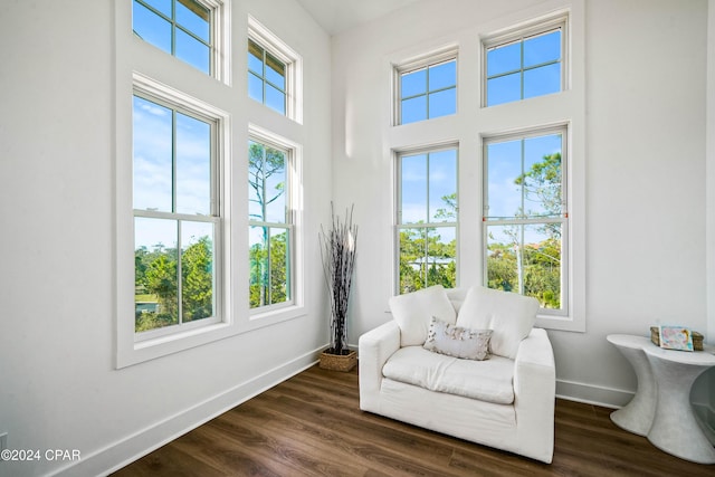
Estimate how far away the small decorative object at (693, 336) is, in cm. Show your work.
Edge pixels: (650, 335), (703, 341)
Physical size ≈ 35.2 cm
Size in the image = √((703 - 650)² + (341 - 335)²) = 53 px
Focal length ≈ 320 px
Distance from the camera = focal length × physical size / size in the image = 320 × 35.2 / 53 = 212.5 cm
